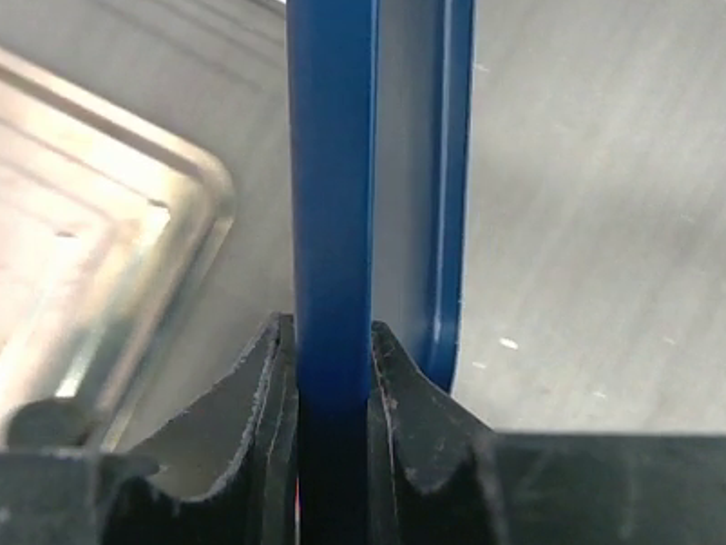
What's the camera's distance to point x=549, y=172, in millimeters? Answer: The depth of point x=549, y=172 is 442 millimeters.
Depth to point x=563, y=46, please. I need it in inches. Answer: From the viewpoint of this photo, point x=563, y=46 is 17.5 inches away.
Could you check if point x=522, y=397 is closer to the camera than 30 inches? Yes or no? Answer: Yes.
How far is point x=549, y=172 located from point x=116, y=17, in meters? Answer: The vector from point x=549, y=172 to point x=116, y=17 has a length of 0.296 meters.
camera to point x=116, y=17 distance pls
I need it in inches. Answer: The z-distance from the camera to point x=116, y=17 is 17.8 inches.
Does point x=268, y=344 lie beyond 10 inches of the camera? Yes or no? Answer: No.
